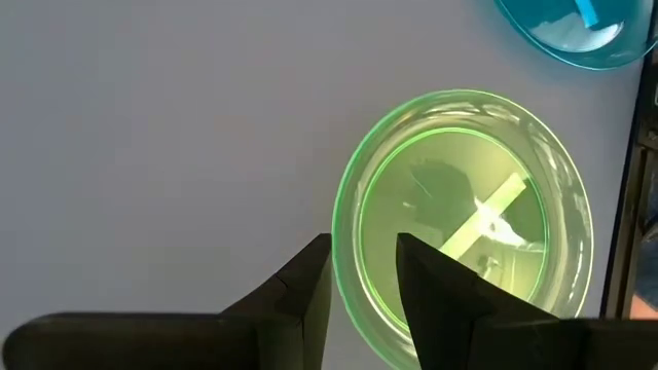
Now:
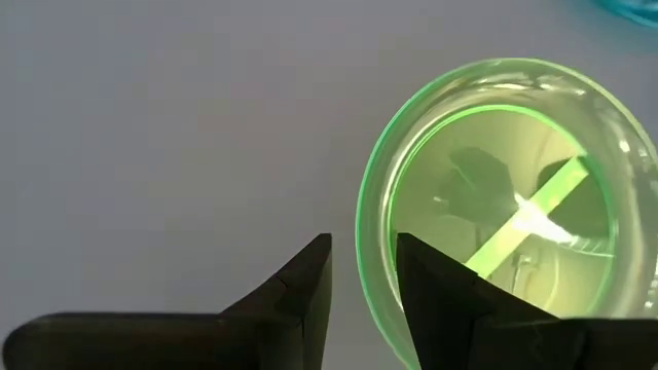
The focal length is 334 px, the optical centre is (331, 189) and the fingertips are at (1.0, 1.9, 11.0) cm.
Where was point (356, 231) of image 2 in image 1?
[332, 233]
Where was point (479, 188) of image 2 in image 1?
[438, 197]
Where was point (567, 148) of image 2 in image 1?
[510, 163]
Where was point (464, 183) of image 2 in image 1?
[425, 193]
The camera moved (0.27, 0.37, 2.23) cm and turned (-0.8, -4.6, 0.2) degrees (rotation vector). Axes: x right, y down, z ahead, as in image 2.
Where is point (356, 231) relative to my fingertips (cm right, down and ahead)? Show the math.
Match in image 1: (332, 233)
Lens distortion: small
Without the rotation = (332, 233) rotated by (0.8, 4.6, -0.2) degrees = (359, 228)
Shift in x = 359 - 356 = 3 px, too small to triangulate
Depth ≈ 15.4 cm
Right of the camera = (x - centre x) · depth / focal length = (356 - 331) · 15.4 / 334 = 1.2 cm
Down from the camera = (y - centre y) · depth / focal length = (231 - 189) · 15.4 / 334 = 1.9 cm
From the fingertips = (right, down, depth) - fingertips = (1.2, 1.9, 15.4) - (1.0, 1.9, 11.0) = (0.2, 0.0, 4.4) cm
Would the fingertips close on that exact spot? no
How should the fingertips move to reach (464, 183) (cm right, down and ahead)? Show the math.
Match in image 1: (425, 193)
Lens distortion: small, but the point shifts too little to triangulate reliably
Depth ≈ 16.8 cm
Right of the camera = (x - centre x) · depth / focal length = (464 - 331) · 16.8 / 334 = 6.7 cm
Down from the camera = (y - centre y) · depth / focal length = (183 - 189) · 16.8 / 334 = -0.3 cm
From the fingertips = (right, down, depth) - fingertips = (6.7, -0.3, 16.8) - (1.0, 1.9, 11.0) = (5.7, -2.2, 5.8) cm
Would the fingertips close on that exact spot? no
